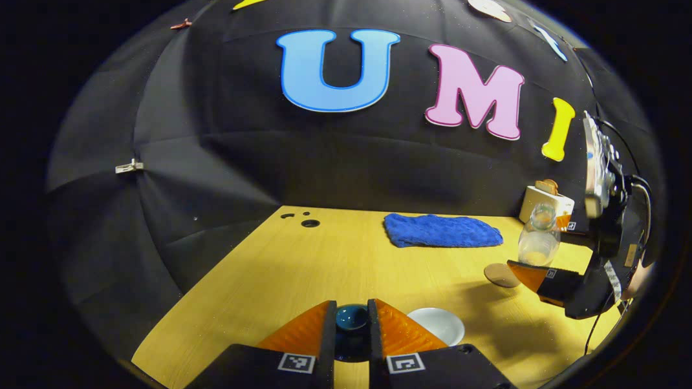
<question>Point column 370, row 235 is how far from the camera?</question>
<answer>About 20.5 in from the camera.</answer>
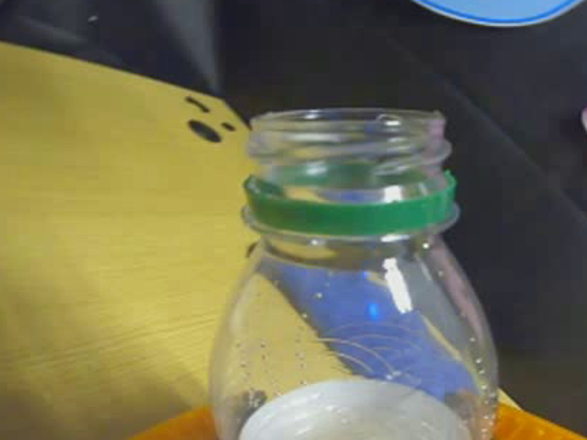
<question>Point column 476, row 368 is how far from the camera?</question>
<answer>About 3.4 in from the camera.</answer>
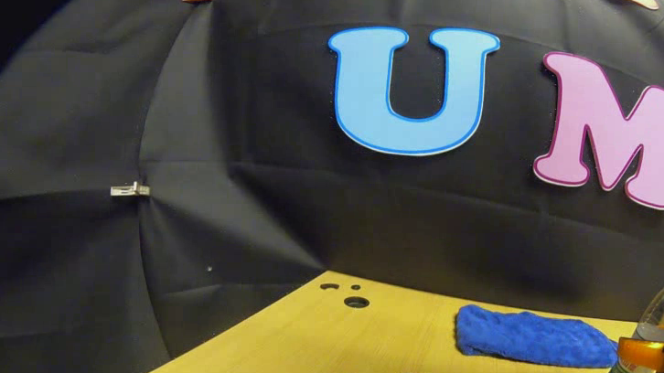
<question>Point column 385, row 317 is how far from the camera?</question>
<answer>About 19.4 in from the camera.</answer>
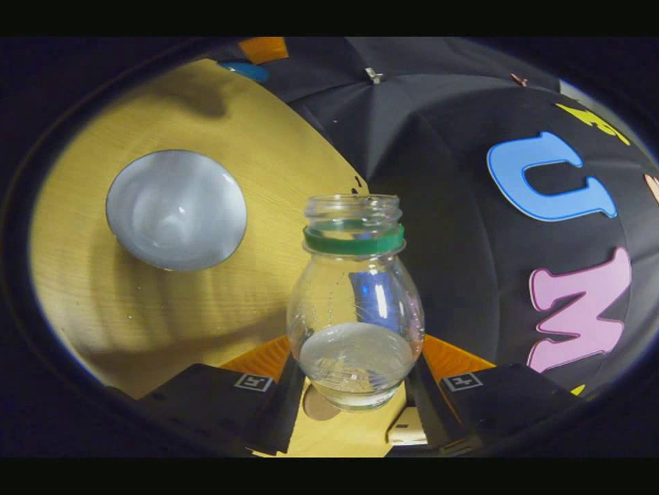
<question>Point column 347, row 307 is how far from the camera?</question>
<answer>About 3.2 in from the camera.</answer>
